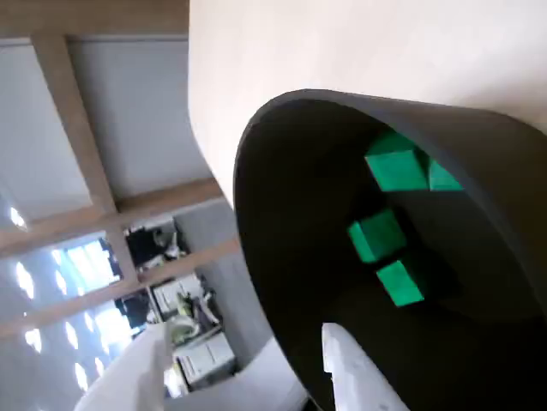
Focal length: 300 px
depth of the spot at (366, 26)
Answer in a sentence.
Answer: The distance from the camera to the spot at (366, 26) is 183 millimetres.
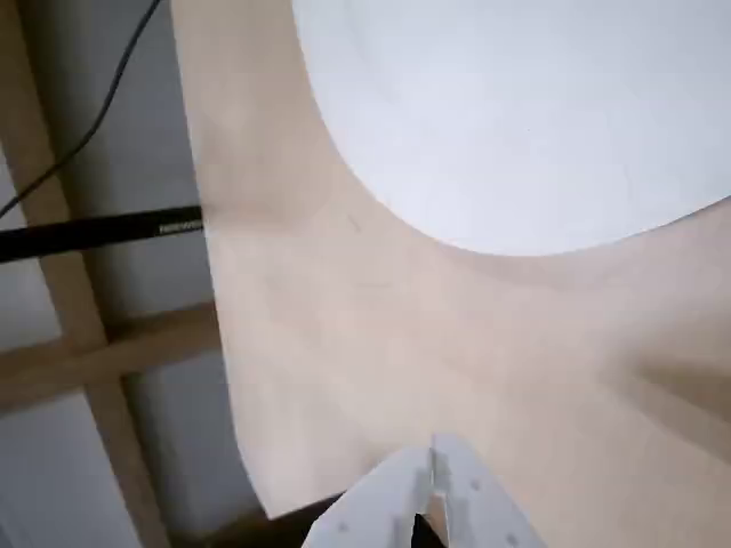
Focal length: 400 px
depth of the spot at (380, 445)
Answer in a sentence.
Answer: The distance from the camera to the spot at (380, 445) is 214 millimetres.
